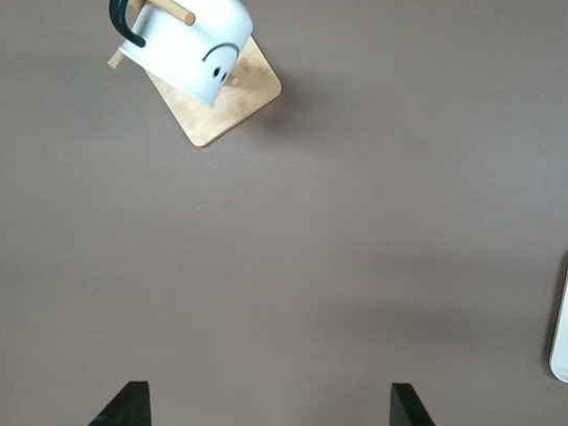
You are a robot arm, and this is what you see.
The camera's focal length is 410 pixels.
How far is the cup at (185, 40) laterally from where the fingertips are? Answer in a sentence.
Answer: To be in line with the cup at (185, 40), the fingertips should slide 7.7 cm to the left.
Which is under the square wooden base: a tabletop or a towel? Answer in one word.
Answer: Tabletop
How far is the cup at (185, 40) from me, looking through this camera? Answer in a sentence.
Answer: The image puts the cup at (185, 40) at a depth of 31.9 cm.
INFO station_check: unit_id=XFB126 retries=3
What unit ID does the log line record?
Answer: XFB126
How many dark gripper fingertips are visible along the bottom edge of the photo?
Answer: There are two dark gripper fingertips.
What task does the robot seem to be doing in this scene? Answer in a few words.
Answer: Hanging a mug on a rack
